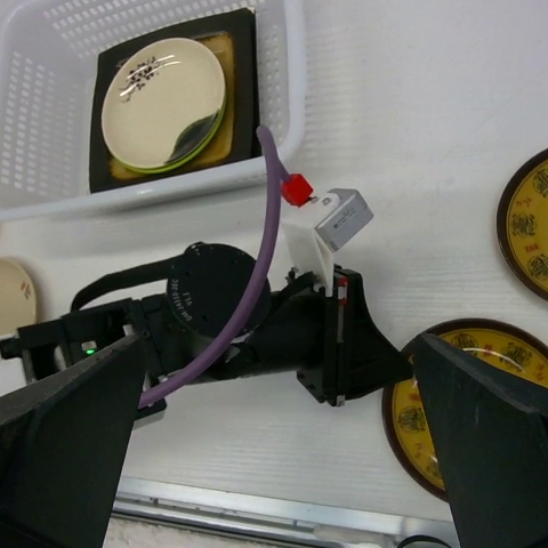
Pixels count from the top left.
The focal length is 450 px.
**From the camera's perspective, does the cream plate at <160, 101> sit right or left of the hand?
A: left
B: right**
A: left

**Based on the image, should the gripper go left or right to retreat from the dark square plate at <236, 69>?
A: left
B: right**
B: right

